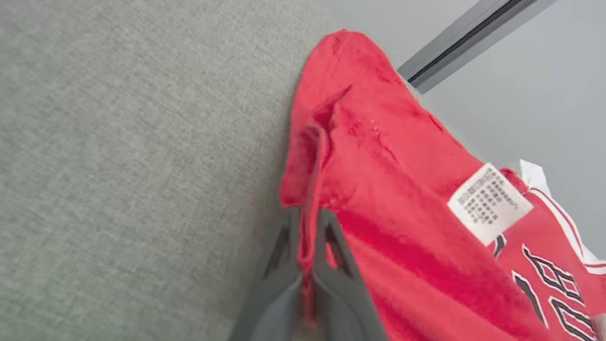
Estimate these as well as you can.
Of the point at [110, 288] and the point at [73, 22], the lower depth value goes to the point at [110, 288].
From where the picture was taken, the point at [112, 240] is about 10.6 centimetres away.
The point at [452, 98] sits 65.2 centimetres from the camera.
